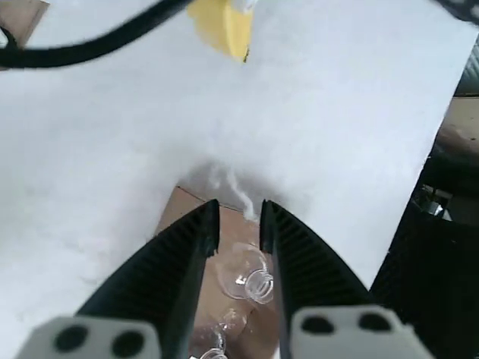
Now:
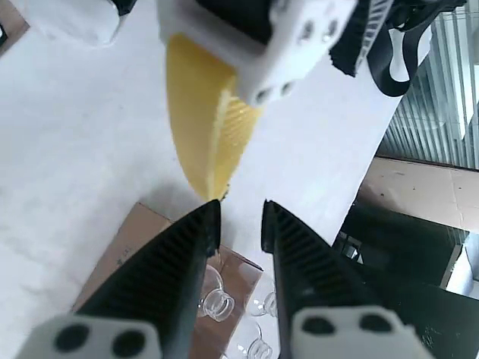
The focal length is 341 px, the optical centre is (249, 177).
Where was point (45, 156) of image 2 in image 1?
[75, 150]
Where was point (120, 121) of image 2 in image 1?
[144, 103]
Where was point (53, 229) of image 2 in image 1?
[98, 221]
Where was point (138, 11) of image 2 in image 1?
out of view
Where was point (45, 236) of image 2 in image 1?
[91, 228]
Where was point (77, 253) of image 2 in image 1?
[126, 241]
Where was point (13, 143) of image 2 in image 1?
[40, 142]
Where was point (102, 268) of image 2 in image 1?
hidden
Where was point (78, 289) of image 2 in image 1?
hidden
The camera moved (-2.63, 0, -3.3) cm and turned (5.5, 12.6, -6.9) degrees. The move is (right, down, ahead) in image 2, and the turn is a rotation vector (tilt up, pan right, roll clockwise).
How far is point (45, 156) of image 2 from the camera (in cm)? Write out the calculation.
Match in image 1: (75, 150)
Lens distortion: small
Without the rotation = (75, 150) rotated by (-5.5, -12.6, 6.9) degrees = (-28, 153)
Shift in x = -28 - 45 = -73 px
Pixels from centre = -28 - 249 = -277 px
Depth = (focal length * move right - pixels from centre * move ahead) / shift = (341 * (-2.63) - (-277) * (-3.3)) / (-73) = (-896.83 - 914.1) / (-73) = -1810.93 / (-73) = 24.8 cm
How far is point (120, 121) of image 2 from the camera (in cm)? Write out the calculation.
Match in image 1: (144, 103)
Lens distortion: small
Without the rotation = (144, 103) rotated by (-5.5, -12.6, 6.9) degrees = (66, 114)
Shift in x = 66 - 120 = -54 px
Pixels from centre = 66 - 249 = -183 px
Depth = (focal length * move right - pixels from centre * move ahead) / shift = (341 * (-2.63) - (-183) * (-3.3)) / (-54) = (-896.83 - 603.9) / (-54) = -1500.73 / (-54) = 27.8 cm
